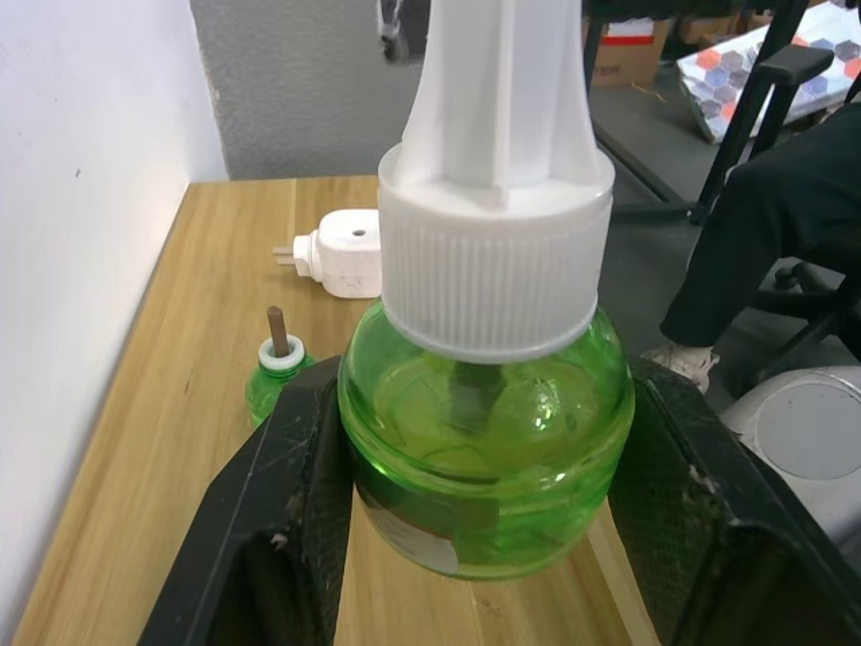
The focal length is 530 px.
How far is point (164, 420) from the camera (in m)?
0.279
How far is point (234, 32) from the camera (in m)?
0.556
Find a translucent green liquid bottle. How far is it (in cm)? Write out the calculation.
Location: (513, 485)
Edges: (350, 438), (622, 448)
Span in the image = sqrt((622 - 350)**2 + (448 - 438)**2) = 272 px
True span ~ 3.6 cm
Distance = focal length * true span / span in the image = 530 * 3.6 / 272 = 7.0 cm
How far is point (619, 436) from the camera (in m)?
0.071
